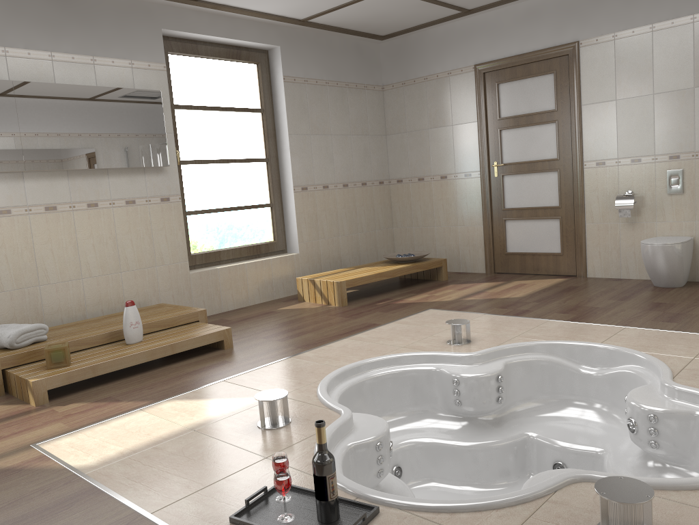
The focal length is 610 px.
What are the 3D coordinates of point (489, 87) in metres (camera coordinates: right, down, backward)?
(1.40, -1.75, -6.06)

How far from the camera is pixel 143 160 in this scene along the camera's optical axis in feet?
15.5

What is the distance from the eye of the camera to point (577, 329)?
12.6 ft

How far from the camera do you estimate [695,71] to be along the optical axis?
482 centimetres

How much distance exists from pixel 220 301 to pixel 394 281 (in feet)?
6.11

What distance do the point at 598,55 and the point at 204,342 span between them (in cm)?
413

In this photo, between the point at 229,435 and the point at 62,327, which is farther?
the point at 62,327

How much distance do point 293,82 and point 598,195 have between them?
308cm

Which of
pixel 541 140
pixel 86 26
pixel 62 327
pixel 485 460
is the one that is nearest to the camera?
pixel 485 460

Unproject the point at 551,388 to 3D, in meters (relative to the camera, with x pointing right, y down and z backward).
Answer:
(1.17, 0.73, -3.52)

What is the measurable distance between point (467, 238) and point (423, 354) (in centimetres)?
316

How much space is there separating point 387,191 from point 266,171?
1.66m

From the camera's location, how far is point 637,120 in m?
5.16

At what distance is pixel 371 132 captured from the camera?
22.4 ft

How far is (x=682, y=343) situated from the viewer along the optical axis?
3366mm

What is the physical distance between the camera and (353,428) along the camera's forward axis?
2.67 m

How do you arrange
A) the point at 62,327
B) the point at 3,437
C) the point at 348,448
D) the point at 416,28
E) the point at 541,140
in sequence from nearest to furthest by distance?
1. the point at 348,448
2. the point at 3,437
3. the point at 62,327
4. the point at 541,140
5. the point at 416,28

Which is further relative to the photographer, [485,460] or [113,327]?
[113,327]

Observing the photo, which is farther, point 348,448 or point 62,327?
point 62,327

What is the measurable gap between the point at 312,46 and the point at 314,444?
15.5 feet

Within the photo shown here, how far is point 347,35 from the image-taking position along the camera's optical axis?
6.38 m

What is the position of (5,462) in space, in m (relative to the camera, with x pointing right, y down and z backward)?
(-1.42, 0.83, -2.50)

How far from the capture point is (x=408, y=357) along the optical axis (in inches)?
139
